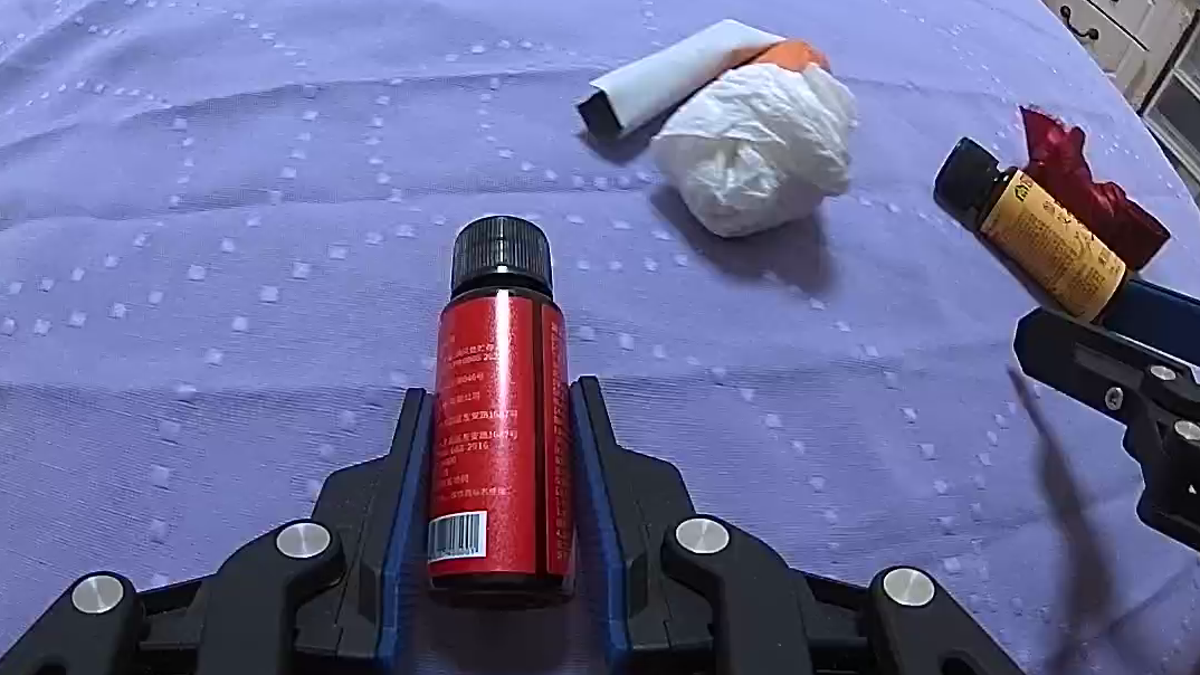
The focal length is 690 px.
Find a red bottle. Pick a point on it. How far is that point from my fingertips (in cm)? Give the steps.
Where the fingertips would meet: at (499, 417), depth ≈ 13.1 cm
Red bottle: at (501, 437), depth ≈ 10.3 cm
Ahead = object depth - fingertip depth = 10.3 - 13.1 = -2.8 cm
Right of the fingertips ≈ 0.0 cm
Down from the fingertips ≈ -0.4 cm
Total distance = √(ahead² + right² + down²) = √((-2.8)² + 0.0² + (-0.4)²) = 2.8 cm
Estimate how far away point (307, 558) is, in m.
0.073
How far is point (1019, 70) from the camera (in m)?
0.242
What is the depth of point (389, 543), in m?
0.080
